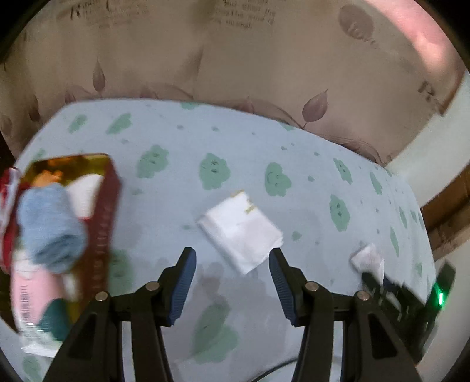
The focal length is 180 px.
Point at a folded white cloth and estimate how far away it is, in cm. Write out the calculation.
Position in the image: (241, 231)
Opposite edges: (220, 249), (263, 212)
Size in pixels = √((263 - 220)² + (249 - 212)²) = 57 px
Real size ≈ 6.6 cm
Depth = focal length × real size / size in pixels = 180 × 6.6 / 57 = 20.8 cm
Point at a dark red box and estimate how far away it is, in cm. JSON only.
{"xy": [102, 223], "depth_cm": 15.4}
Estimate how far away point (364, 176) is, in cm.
34.4
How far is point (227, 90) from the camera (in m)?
0.308
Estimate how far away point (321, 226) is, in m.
0.242
